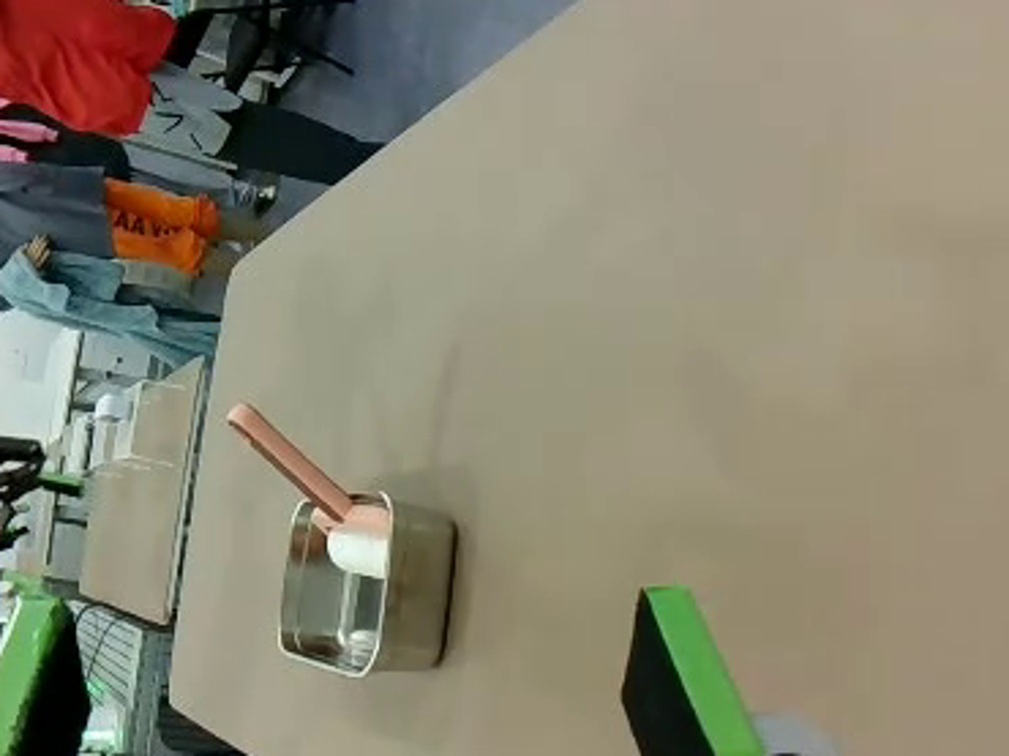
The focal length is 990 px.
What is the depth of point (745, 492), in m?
0.440
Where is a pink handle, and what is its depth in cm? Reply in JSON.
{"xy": [298, 468], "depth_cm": 67.8}
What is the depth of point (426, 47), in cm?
303.6
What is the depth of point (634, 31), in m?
0.595
